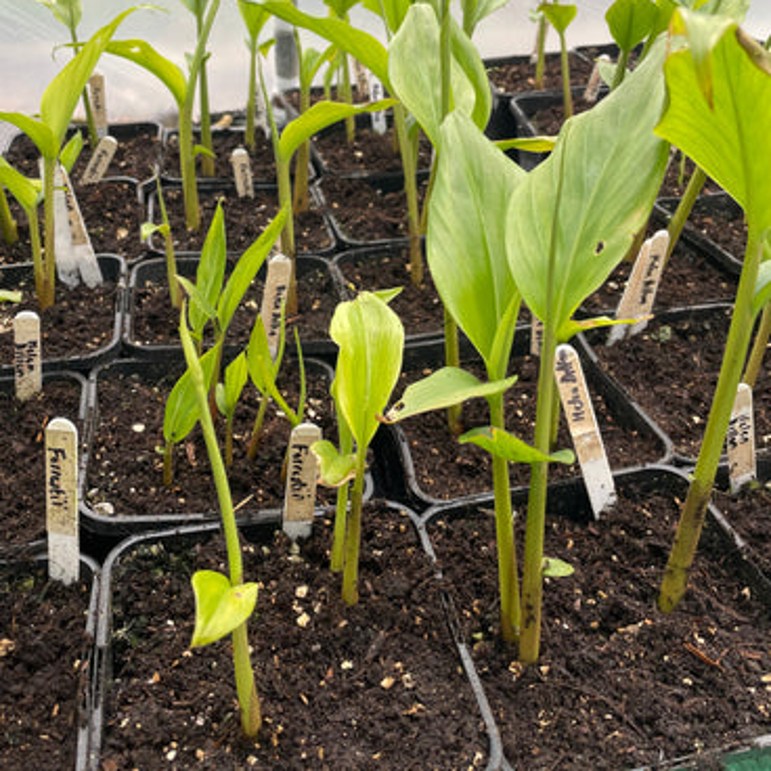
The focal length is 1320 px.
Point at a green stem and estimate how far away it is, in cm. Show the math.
Pixel: (713, 432)
Endpoints: (671, 608), (759, 239)
Span in the image = √((759 - 671)² + (608 - 239)²) = 379 px
Real span ≈ 9.3 cm
Distance from the camera = focal length · real span / span in the image = 1320 · 9.3 / 379 = 32.4 cm
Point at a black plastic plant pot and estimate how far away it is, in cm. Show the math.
Pixel: (193, 489)
Endpoints: (82, 464), (376, 445)
Span in the image = √((376 - 82)² + (464 - 445)²) = 295 px
Real span ≈ 8.9 cm
Distance from the camera = focal length · real span / span in the image = 1320 · 8.9 / 295 = 39.8 cm
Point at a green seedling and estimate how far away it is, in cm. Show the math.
Pixel: (577, 256)
Endpoints: (522, 658), (661, 42)
Span in the image = √((661 - 522)² + (658 - 42)²) = 631 px
Real span ≈ 13.8 cm
Distance from the camera = focal length · real span / span in the image = 1320 · 13.8 / 631 = 28.9 cm
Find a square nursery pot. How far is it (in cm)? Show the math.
Pixel: (306, 711)
Endpoints: (97, 715), (482, 707)
Span in the image = √((482 - 97)² + (715 - 707)²) = 385 px
Real span ≈ 9.3 cm
Distance from the camera = focal length · real span / span in the image = 1320 · 9.3 / 385 = 31.9 cm
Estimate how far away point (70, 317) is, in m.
0.47
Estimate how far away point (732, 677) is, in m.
0.34
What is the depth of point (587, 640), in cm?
34.6
